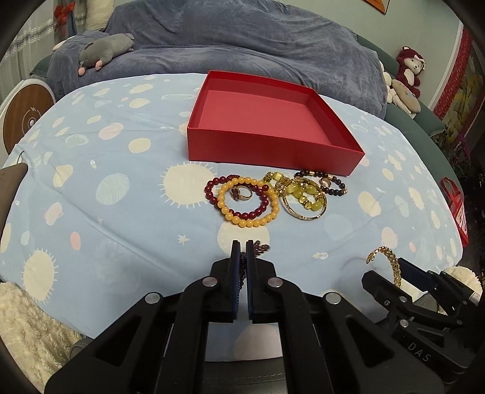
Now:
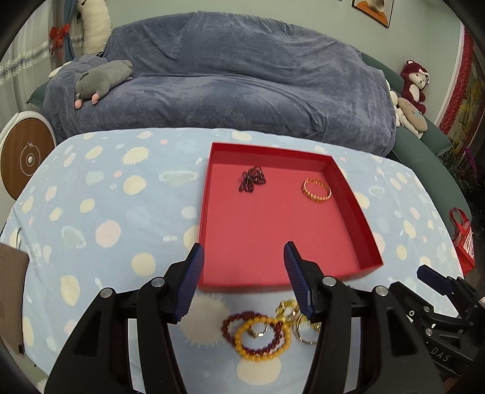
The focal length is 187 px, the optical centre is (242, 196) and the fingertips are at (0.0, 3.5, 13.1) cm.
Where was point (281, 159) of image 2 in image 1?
[270, 88]
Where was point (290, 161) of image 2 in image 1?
[277, 90]
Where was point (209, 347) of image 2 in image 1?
[190, 207]
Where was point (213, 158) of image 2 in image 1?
[210, 84]
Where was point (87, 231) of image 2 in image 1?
[91, 133]
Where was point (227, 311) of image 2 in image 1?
[213, 175]
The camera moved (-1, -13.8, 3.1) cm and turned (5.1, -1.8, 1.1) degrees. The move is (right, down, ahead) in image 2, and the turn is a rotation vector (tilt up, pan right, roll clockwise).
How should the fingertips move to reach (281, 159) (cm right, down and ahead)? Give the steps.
Match in image 1: (270, 88)
Lens distortion: too large to triangulate
Estimated depth ≈ 34.9 cm
Right of the camera ≈ 7.3 cm
Down from the camera ≈ -7.2 cm
From the fingertips = (right, down, depth) - fingertips = (7.3, -7.2, 34.9) - (0.0, 3.5, 13.1) = (7.3, -10.7, 21.8) cm
Would the fingertips close on that exact spot? no
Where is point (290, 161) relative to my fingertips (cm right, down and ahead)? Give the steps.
Match in image 1: (277, 90)
Lens distortion: too large to triangulate
Estimated depth ≈ 35.3 cm
Right of the camera ≈ 9.3 cm
Down from the camera ≈ -7.0 cm
From the fingertips = (right, down, depth) - fingertips = (9.3, -7.0, 35.3) - (0.0, 3.5, 13.1) = (9.3, -10.5, 22.2) cm
Would the fingertips close on that exact spot? no
